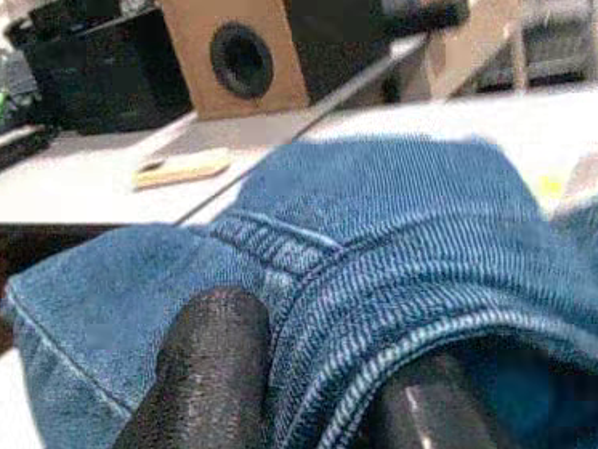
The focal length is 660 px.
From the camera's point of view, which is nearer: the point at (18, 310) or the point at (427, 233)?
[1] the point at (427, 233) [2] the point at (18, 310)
1
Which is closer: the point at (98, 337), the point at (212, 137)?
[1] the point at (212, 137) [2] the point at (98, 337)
2
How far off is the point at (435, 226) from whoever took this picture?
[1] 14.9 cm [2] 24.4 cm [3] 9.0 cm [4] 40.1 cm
3
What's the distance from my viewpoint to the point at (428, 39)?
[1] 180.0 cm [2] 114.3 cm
2
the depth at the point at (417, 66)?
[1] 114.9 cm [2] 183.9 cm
1
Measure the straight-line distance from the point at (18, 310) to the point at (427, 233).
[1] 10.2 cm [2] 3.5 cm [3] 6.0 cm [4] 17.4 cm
1
